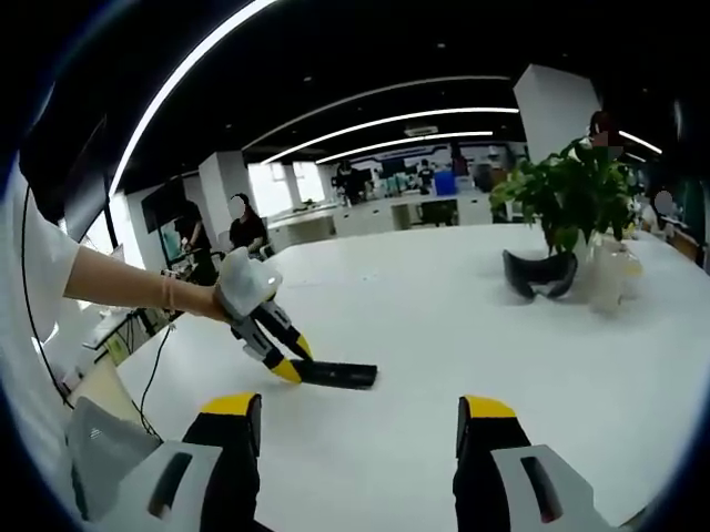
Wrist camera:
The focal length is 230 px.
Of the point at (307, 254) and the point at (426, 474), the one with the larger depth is the point at (307, 254).
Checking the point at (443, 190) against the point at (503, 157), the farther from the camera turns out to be the point at (503, 157).
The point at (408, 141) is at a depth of 414 centimetres.
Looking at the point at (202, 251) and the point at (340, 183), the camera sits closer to the point at (202, 251).
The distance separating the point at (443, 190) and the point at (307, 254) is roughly 212 centimetres.
